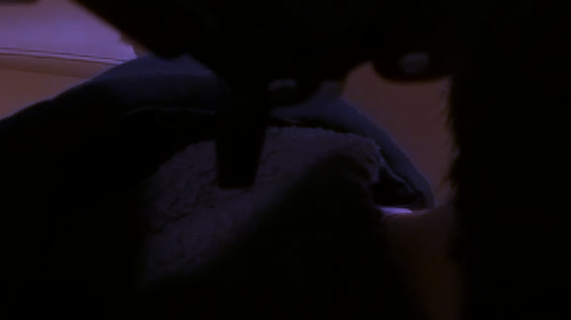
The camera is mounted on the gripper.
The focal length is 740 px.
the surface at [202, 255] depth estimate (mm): 233
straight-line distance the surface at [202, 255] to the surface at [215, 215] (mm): 15
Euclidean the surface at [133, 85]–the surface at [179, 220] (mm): 52
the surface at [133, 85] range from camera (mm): 258
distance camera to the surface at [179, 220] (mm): 243
